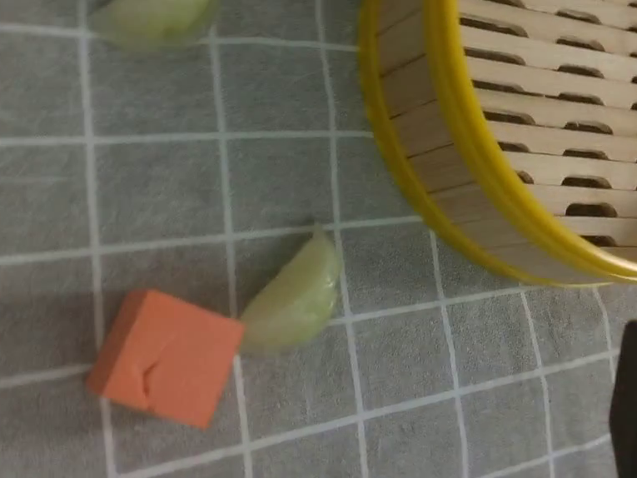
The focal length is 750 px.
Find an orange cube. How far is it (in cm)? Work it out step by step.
Position in the image: (164, 362)
Endpoints: (107, 335), (225, 380)
Span in the image = sqrt((225 - 107)**2 + (380 - 335)**2) = 126 px
Actual span ~ 4.3 cm
Distance from the camera = focal length * actual span / span in the image = 750 * 4.3 / 126 = 25.6 cm
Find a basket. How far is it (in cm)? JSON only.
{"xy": [575, 71], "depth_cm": 37.6}
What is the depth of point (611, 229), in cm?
35.8
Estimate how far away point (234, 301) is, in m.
0.293
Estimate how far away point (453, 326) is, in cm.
34.1
